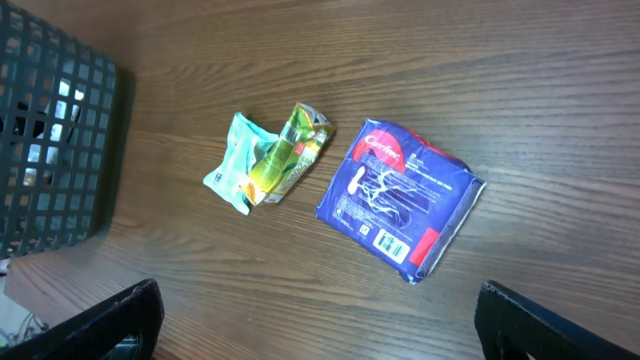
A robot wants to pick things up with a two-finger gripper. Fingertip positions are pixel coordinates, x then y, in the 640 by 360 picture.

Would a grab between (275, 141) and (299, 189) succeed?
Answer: Yes

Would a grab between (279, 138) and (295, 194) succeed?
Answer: Yes

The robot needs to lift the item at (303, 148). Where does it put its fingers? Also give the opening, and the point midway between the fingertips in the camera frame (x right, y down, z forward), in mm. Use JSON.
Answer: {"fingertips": [[265, 149], [302, 183]], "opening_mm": 72, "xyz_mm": [-42, -15, 405]}

